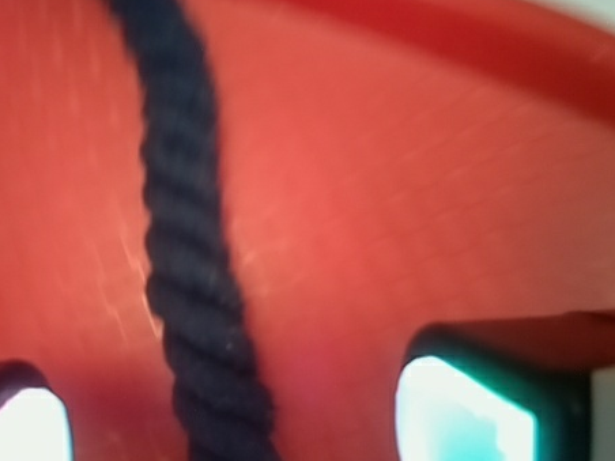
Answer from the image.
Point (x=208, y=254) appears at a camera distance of 10.8 cm.
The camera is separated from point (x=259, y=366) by 10.5 cm.
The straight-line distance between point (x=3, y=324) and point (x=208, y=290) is 5.2 cm.
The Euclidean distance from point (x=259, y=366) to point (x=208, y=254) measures 2.9 cm.
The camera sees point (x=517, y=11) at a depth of 11.4 cm.
